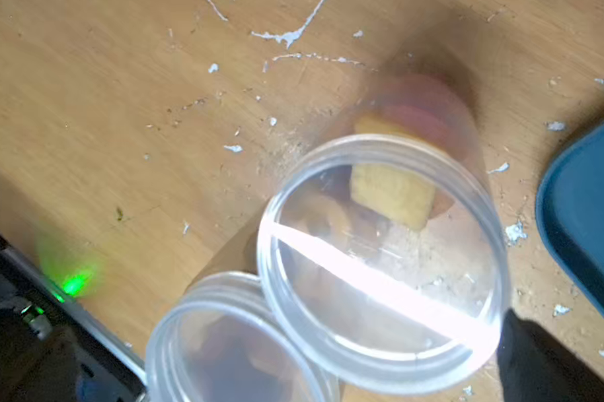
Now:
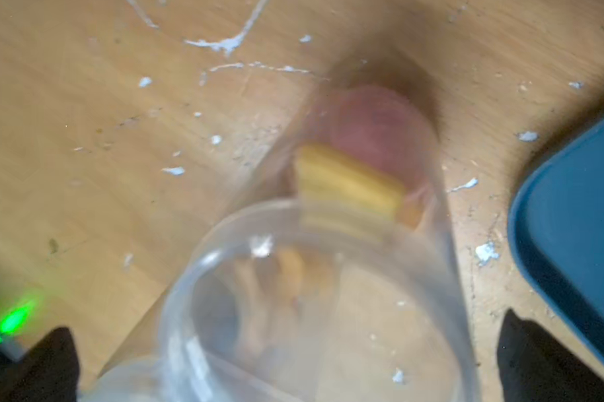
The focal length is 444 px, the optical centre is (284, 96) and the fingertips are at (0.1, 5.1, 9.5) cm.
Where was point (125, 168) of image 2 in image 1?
[190, 145]
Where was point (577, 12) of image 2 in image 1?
[603, 16]
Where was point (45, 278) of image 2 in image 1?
[109, 244]
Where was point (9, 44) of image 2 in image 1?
[96, 32]
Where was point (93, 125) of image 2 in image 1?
[164, 106]
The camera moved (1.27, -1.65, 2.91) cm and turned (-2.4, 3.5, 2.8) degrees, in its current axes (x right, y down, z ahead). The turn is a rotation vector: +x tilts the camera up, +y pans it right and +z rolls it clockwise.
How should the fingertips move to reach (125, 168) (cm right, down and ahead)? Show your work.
In image 1: (190, 145)
Lens distortion: small
With the camera's turn undone = (190, 145) rotated by (2.4, -3.5, -2.8) degrees = (164, 132)
Disparity in x = 164 - 125 = 39 px
Pixels from centre = 164 - 284 = -120 px
Depth = (focal length × move right - pixels from centre × move ahead) / disparity = (444 × 1.27 - (-120) × 2.91) / 39 = (563.88 - (-349.2)) / 39 = 913.08 / 39 = 23.4 cm
Right of the camera ≈ -8.4 cm
Down from the camera ≈ 3.6 cm
Offset = (right, down, depth) - fingertips = (-8.4, 3.6, 23.4) - (0.1, 5.1, 9.5) = (-8.5, -1.5, 13.9) cm
Between the fingers? no
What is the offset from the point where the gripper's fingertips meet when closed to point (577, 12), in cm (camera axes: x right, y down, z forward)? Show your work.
In image 1: (603, 16)
Lens distortion: small
With the camera's turn undone = (603, 16) rotated by (2.4, -3.5, -2.8) degrees = (562, -14)
Disparity in y = -14 - 12 = -26 px
Pixels from centre = -14 - 96 = -110 px
Depth = (focal length × move down - pixels from centre × move ahead) / disparity = (444 × (-1.65) - (-110) × 2.91) / (-26) = (-732.6 - (-320.1)) / (-26) = -412.5 / (-26) = 15.9 cm
Right of the camera ≈ 10.5 cm
Down from the camera ≈ -2.8 cm
Offset = (right, down, depth) - fingertips = (10.5, -2.8, 15.9) - (0.1, 5.1, 9.5) = (10.4, -7.9, 6.4) cm
Between the fingers? no
